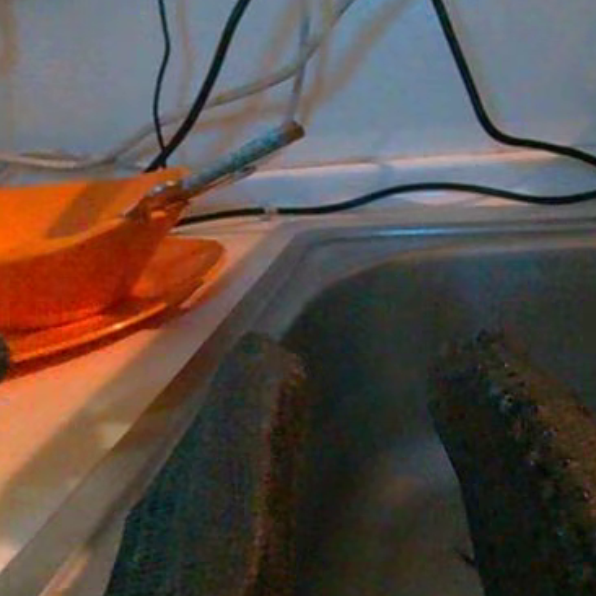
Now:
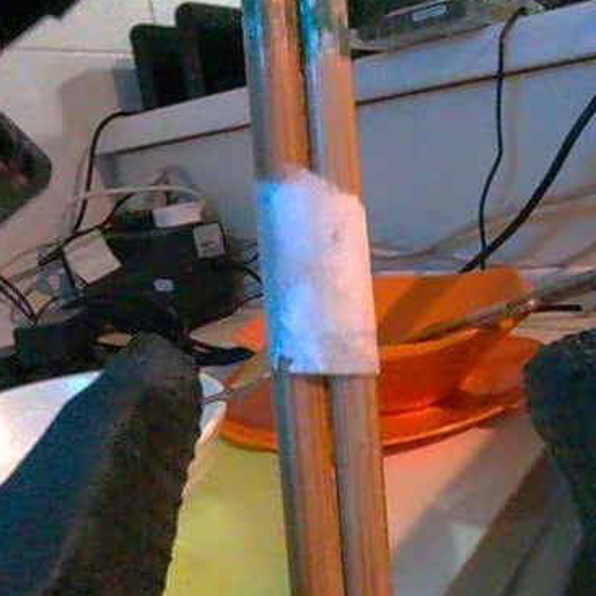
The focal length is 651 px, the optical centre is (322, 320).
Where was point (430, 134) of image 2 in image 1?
[96, 28]
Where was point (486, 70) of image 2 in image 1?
out of view
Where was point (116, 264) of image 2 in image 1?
out of view
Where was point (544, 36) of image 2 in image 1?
out of view
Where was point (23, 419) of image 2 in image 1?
out of view
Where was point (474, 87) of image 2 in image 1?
out of view
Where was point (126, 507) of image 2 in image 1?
on the gripper
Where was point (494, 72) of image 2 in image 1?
out of view
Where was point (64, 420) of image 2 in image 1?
on the gripper
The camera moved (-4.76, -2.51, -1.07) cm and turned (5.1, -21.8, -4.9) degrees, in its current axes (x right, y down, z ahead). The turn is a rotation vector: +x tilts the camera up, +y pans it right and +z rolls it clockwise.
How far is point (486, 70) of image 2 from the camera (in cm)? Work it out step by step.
Match in image 1: out of view, so can't triangulate
Depth by eye: about 49.1 cm
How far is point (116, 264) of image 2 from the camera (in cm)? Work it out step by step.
Match in image 1: out of view, so can't triangulate
Depth by eye: about 64.1 cm
